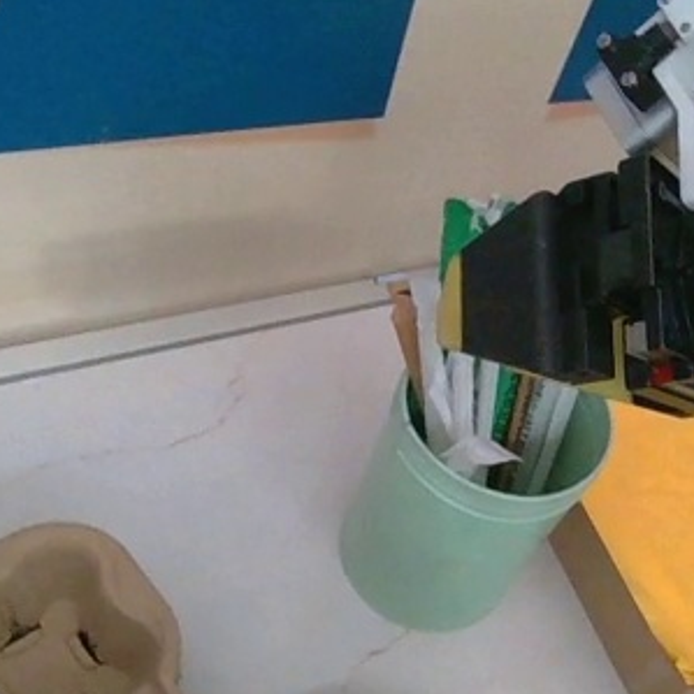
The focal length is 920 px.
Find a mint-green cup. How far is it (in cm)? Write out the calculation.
Location: (437, 546)
Edges: (370, 461), (549, 531)
Size in pixels = sqrt((549 - 370)^2 + (531 - 461)^2) = 192 px
Physical size: about 9.5 cm
Distance from the camera = focal length * physical size / size in pixels = 920 * 9.5 / 192 = 45.5 cm
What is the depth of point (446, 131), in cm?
59.5
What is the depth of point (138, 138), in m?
0.488
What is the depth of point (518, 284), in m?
0.292
